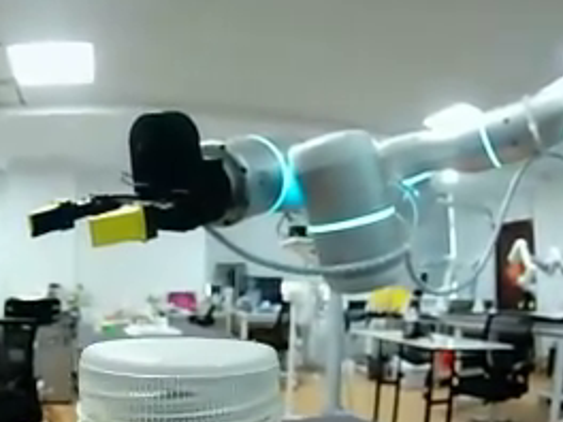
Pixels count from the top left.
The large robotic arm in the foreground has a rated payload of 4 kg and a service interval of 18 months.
how far the spot at (x=180, y=410) from the point at (x=378, y=190)
Answer: About 0.42 m apart.
Report the depth value at the point at (x=436, y=418).
Answer: 3.24 m from the camera.
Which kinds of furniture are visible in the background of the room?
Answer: Desks and chairs.
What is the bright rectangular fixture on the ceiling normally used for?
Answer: Illuminating the room.
What's the distance from my viewpoint to the spot at (x=180, y=410)?
Answer: Depth: 0.08 m.
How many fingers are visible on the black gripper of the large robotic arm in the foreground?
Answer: Two fingers are visible on the gripper.
The point at (x=401, y=94) vs the point at (x=378, y=190), which is nearer the lens?
Answer: It's the point at (x=378, y=190).
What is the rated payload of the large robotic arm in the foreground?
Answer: The rated payload of the robotic arm is 4 kg.
